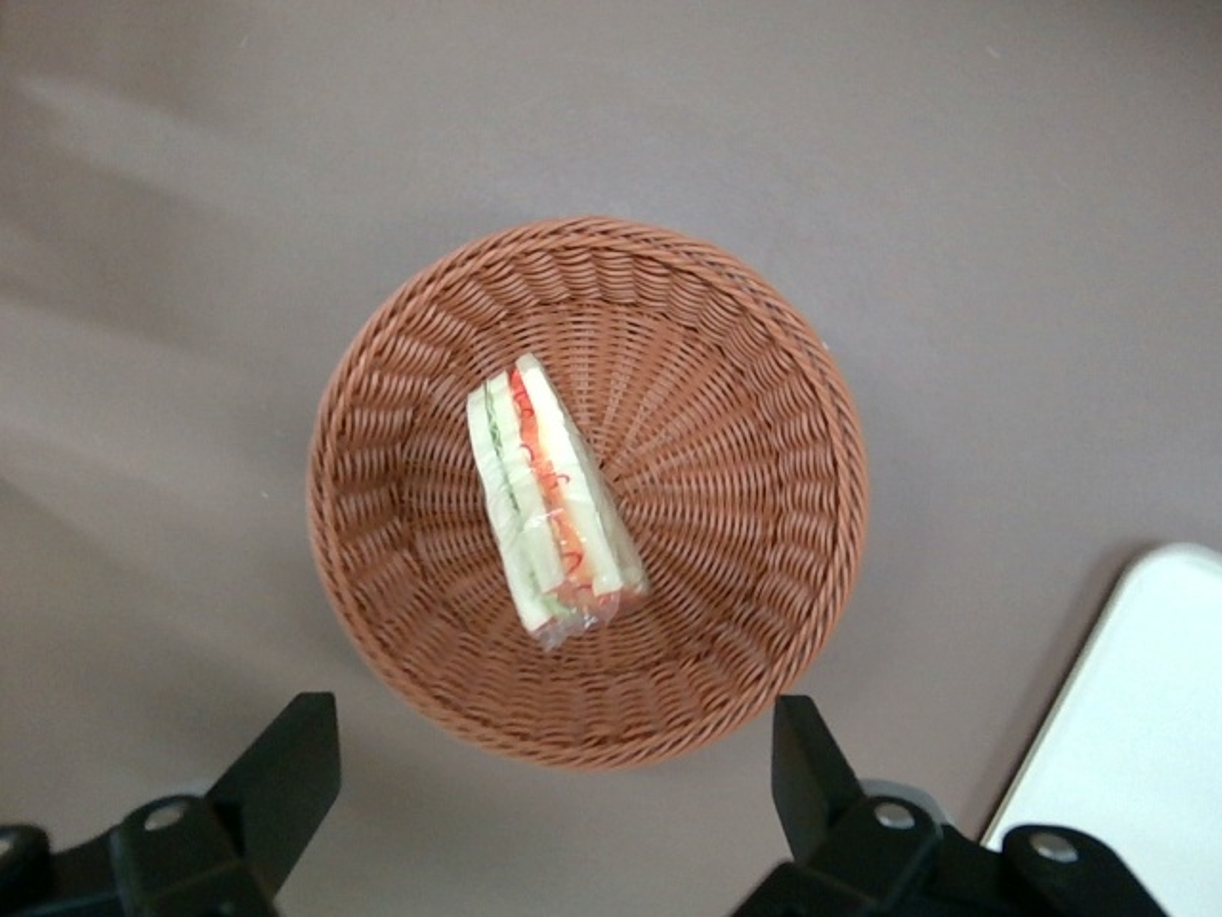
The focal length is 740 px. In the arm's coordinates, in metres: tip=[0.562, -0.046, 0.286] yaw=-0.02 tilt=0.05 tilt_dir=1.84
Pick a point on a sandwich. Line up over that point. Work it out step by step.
Sandwich: pixel (550, 505)
Going straight down, the gripper lands at: (591, 545)
Gap right in the picture ≈ -0.019 m
Gap up in the picture ≈ 0.016 m
Picture right, in the arm's axes = (cos(yaw), sin(yaw)) = (cos(-0.02), sin(-0.02)) = (1.000, -0.020)
Picture up, in the arm's axes = (-sin(yaw), cos(yaw)) = (0.020, 1.000)
Move = gap right * picture right + gap up * picture up = -0.019 * (1.000, -0.020) + 0.016 * (0.020, 1.000) = (-0.019, 0.016) m
Goal = tip + move = (0.562, -0.046) + (-0.019, 0.016) = (0.543, -0.030) m
Length of the move = sqrt((-0.019)^2 + 0.016^2) = 0.025 m
Already lined up (within 0.02 m)? 0.025 >= 0.02, so no
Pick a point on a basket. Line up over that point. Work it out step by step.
Basket: pixel (764, 575)
Going straight down, the gripper lands at: (591, 545)
Gap right in the picture ≈ 0.096 m
Gap up in the picture ≈ -0.041 m
Picture right, in the arm's axes = (cos(yaw), sin(yaw)) = (cos(-0.02), sin(-0.02)) = (1.000, -0.020)
Picture up, in the arm's axes = (-sin(yaw), cos(yaw)) = (0.020, 1.000)
Move = gap right * picture right + gap up * picture up = 0.096 * (1.000, -0.020) + (-0.041) * (0.020, 1.000) = (0.095, -0.043) m
Goal = tip + move = (0.562, -0.046) + (0.095, -0.043) = (0.657, -0.089) m
Length of the move = sqrt(0.095^2 + (-0.043)^2) = 0.104 m
Already lined up (within 0.02 m)? 0.104 >= 0.02, so no
